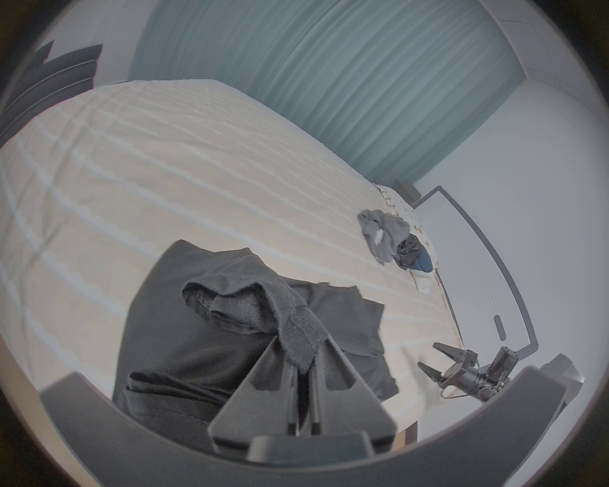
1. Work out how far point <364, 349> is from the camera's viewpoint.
23.4 cm
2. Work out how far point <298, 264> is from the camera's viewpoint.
29.0 cm
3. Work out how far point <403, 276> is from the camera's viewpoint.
58.0 cm
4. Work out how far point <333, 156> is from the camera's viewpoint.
103.9 cm
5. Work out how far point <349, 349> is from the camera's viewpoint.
21.9 cm
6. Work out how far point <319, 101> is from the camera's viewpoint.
106.8 cm
